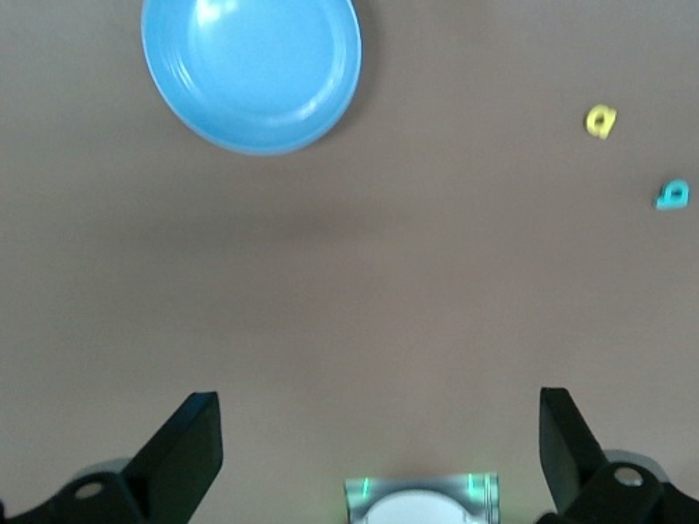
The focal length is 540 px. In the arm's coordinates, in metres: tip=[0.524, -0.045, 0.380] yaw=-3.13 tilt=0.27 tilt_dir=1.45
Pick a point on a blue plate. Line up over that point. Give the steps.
Blue plate: pixel (250, 29)
Where the gripper would land: (420, 119)
Offset right in the picture ≈ -0.156 m
Offset up in the picture ≈ 0.087 m
Picture right, in the arm's axes = (cos(yaw), sin(yaw)) = (cos(-3.13), sin(-3.13)) = (-1.000, -0.012)
Picture up, in the arm's axes = (-sin(yaw), cos(yaw)) = (0.012, -1.000)
Move = offset right * picture right + offset up * picture up = -0.156 * (-1.000, -0.012) + 0.087 * (0.012, -1.000) = (0.157, -0.085) m
Target = tip + move = (0.524, -0.045) + (0.157, -0.085) = (0.681, -0.130) m
Length of the move = sqrt(0.157^2 + (-0.085)^2) = 0.179 m
Lined up to begin with (within 0.02 m)? 0.179 >= 0.02, so no
